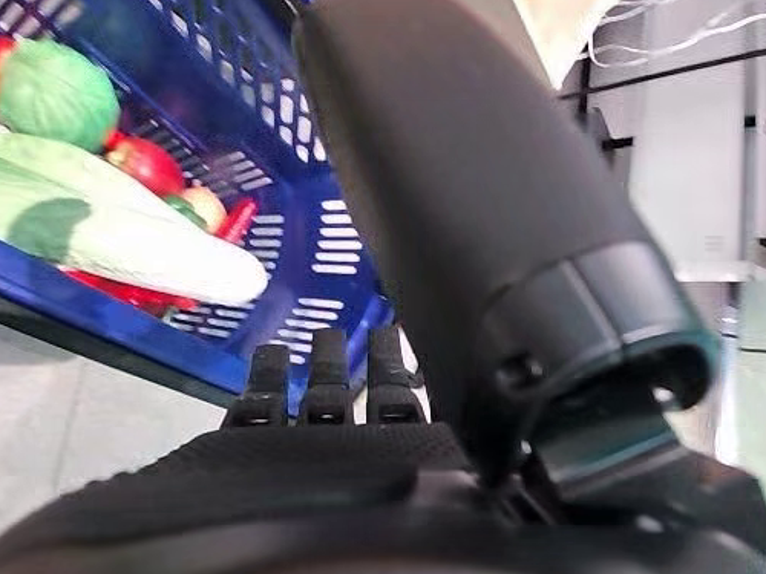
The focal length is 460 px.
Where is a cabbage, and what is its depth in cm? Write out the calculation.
Pixel: (52, 94)
Edge pixels: (48, 136), (70, 50)
Apparent span = √((70 - 48)² + (136 - 50)²) = 89 px
Physical span ≈ 7.7 cm
Distance = focal length × physical span / apparent span = 460 × 7.7 / 89 = 39.8 cm
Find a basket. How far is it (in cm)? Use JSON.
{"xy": [196, 55], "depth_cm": 42.1}
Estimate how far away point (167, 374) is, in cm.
30.0
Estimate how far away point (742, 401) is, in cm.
163.9
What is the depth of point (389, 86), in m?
0.07
